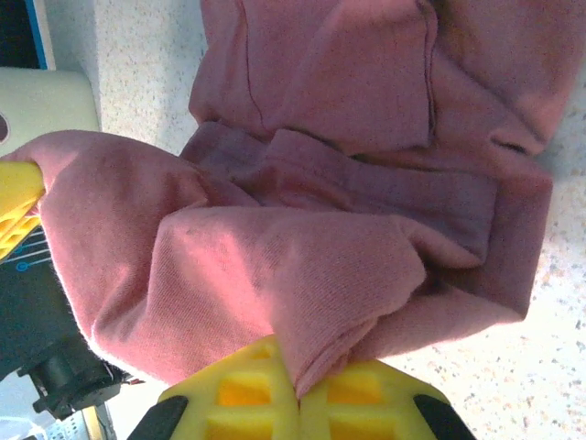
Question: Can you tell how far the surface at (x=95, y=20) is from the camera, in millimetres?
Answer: It's about 398 millimetres away.

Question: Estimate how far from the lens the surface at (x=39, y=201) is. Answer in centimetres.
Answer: Estimated at 17.9 centimetres.

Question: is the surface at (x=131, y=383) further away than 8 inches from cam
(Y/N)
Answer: Y

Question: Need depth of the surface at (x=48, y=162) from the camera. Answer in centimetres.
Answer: It's 17.2 centimetres away.

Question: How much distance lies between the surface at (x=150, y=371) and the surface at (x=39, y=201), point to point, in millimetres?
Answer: 117 millimetres or so.

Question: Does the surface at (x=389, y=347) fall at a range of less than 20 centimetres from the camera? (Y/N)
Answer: Y

